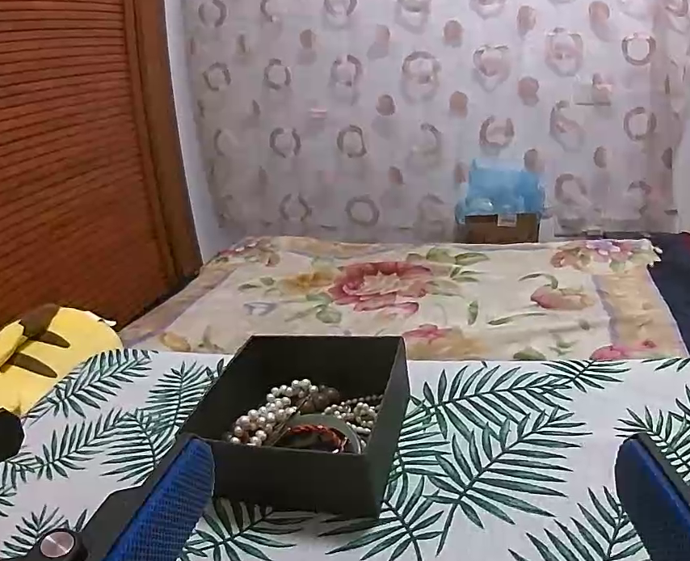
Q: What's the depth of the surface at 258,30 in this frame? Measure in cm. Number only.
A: 205.6
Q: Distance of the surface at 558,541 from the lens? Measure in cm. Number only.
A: 23.1
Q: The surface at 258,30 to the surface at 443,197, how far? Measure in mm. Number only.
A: 1154
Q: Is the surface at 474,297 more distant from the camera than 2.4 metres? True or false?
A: False
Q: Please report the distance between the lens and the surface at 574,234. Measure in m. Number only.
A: 2.015
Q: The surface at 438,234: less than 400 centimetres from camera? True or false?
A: True
